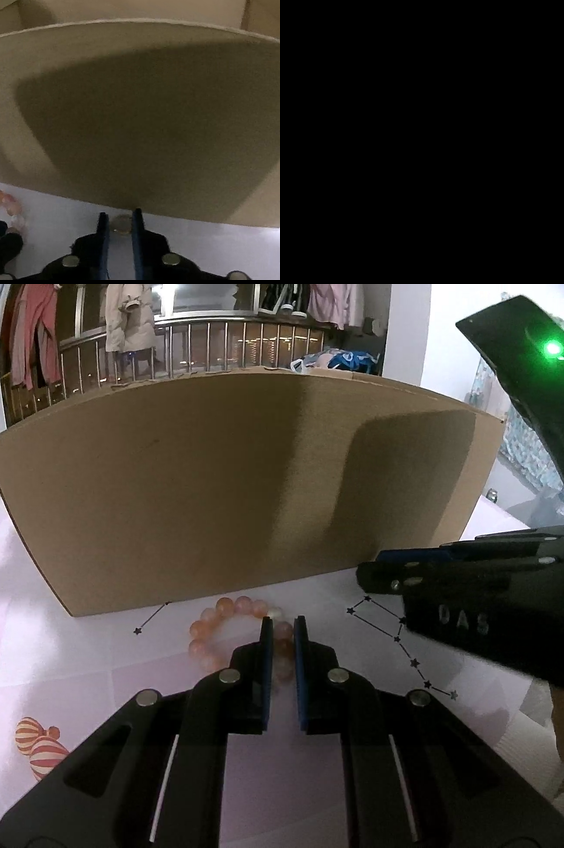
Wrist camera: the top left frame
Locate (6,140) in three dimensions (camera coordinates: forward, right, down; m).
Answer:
(0.086, -0.060, -0.001)

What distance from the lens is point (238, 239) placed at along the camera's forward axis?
0.378 ft

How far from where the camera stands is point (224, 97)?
5.1 cm

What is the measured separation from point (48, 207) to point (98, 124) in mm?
92

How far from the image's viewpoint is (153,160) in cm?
7.9

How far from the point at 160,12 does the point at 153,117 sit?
21.7cm

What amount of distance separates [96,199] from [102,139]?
0.205 ft

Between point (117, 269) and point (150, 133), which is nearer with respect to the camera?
point (150, 133)

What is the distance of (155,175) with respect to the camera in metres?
0.089

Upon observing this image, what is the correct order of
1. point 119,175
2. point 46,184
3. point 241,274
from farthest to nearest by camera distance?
point 46,184
point 119,175
point 241,274

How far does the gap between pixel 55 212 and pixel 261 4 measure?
25.3 cm

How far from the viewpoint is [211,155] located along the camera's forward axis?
71 millimetres

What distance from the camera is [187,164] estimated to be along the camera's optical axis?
78 millimetres

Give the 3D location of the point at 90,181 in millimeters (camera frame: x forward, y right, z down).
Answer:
(105, -24, 20)

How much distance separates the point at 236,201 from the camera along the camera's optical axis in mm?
95

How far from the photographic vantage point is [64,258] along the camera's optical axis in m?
0.071

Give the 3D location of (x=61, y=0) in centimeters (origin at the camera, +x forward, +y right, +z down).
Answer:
(22.2, -9.1, -17.8)

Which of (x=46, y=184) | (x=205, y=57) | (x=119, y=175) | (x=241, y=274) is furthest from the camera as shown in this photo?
(x=46, y=184)

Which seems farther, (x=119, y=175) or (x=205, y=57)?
(x=119, y=175)

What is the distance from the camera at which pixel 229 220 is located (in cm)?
11.5

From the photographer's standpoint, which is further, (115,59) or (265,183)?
(265,183)

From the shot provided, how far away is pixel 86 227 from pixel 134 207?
3.2 cm

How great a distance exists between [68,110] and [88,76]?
1.7 centimetres
